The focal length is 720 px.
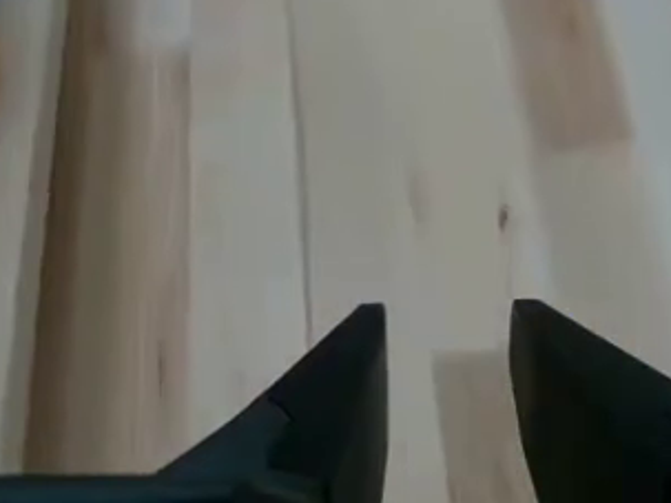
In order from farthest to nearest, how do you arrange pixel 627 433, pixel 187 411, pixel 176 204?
1. pixel 176 204
2. pixel 187 411
3. pixel 627 433

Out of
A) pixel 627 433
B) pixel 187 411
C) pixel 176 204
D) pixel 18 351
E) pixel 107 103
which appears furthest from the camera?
pixel 107 103

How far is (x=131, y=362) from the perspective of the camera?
0.880 ft

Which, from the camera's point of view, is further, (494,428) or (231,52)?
(231,52)

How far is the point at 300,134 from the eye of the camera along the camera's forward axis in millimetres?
291

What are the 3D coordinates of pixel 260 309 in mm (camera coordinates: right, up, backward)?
(-27, -21, -269)

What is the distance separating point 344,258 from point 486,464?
8.8cm

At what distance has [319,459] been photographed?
6.2 cm

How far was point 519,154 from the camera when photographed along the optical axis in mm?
276

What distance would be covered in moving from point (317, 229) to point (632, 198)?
12.0 cm

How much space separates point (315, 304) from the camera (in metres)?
0.267

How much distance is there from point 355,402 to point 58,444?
0.219 meters

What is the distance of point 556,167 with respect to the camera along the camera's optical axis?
27.2 cm

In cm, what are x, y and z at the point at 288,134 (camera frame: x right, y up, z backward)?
(-1.9, 4.8, -29.2)

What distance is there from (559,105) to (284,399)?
23.8 cm

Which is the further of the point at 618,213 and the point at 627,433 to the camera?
the point at 618,213

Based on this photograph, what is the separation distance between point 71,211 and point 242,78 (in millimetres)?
88

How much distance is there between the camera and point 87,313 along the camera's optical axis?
0.277 metres

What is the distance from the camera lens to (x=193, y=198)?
0.288 meters

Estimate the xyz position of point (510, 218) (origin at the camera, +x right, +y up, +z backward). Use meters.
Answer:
(0.066, 0.013, -0.267)

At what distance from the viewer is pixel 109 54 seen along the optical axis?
0.317 metres

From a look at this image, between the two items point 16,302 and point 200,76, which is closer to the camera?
point 16,302

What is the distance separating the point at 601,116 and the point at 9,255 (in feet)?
0.724
